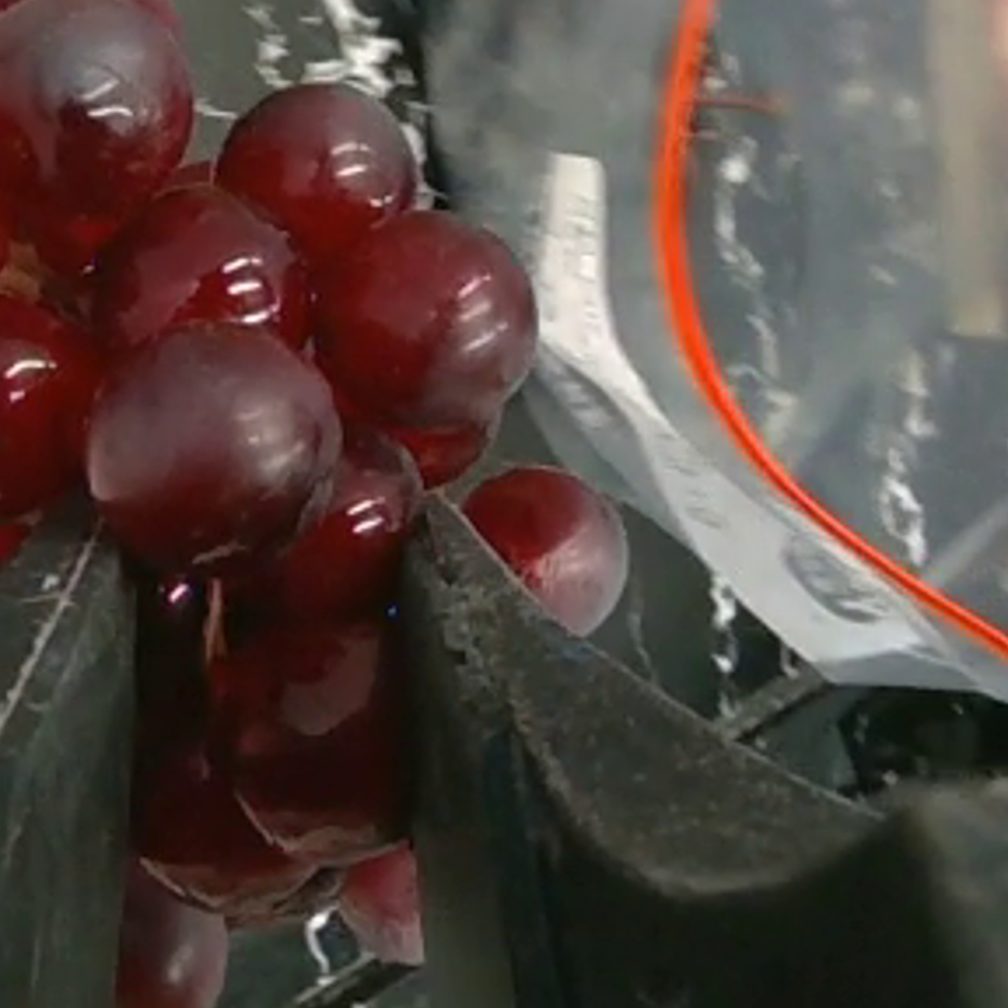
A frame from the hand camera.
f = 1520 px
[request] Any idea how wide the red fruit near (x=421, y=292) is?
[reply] 2.0 centimeters
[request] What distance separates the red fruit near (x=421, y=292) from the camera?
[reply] 13.1 centimeters
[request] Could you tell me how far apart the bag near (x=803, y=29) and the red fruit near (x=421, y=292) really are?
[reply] 17.4 centimeters
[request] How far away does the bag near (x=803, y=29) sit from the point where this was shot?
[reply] 27.6 centimeters
